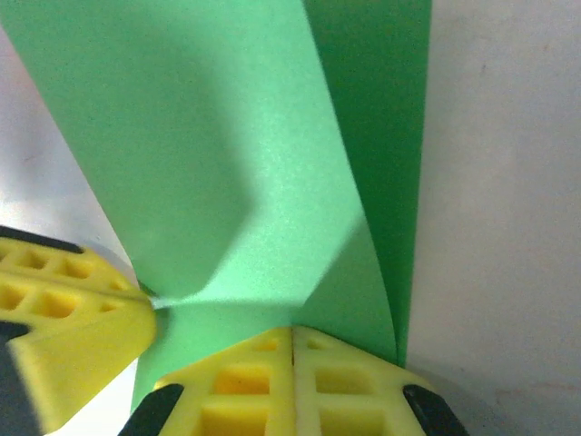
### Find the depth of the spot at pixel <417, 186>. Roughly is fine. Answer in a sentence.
The estimated depth of the spot at pixel <417, 186> from the camera is 7 centimetres.

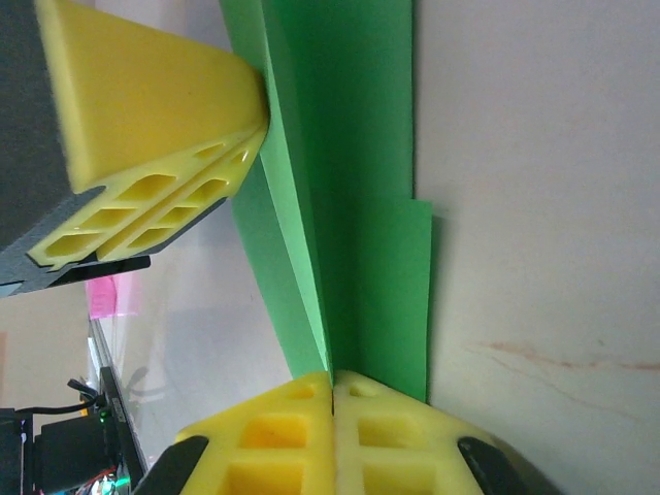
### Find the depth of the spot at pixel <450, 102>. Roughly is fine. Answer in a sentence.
The estimated depth of the spot at pixel <450, 102> from the camera is 8 centimetres.

